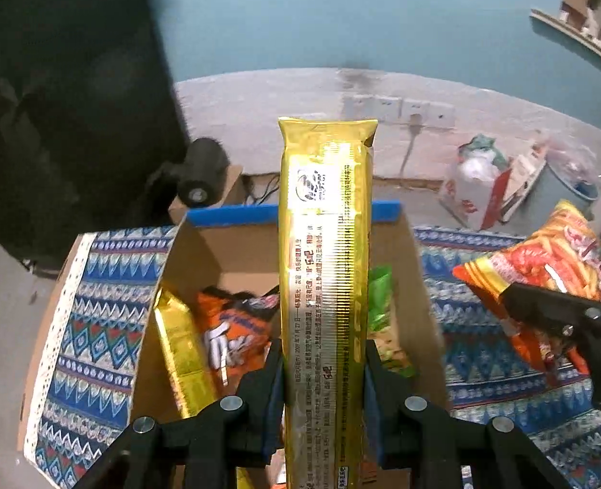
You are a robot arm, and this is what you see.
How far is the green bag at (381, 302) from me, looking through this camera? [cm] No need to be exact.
approx. 28 cm
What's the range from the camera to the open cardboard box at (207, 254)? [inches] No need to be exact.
approx. 13 in
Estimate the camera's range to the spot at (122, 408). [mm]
approx. 269 mm
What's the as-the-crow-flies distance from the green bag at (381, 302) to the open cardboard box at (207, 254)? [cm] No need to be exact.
approx. 20 cm
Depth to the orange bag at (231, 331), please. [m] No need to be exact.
approx. 0.24 m
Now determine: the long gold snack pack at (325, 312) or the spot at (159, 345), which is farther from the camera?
the spot at (159, 345)
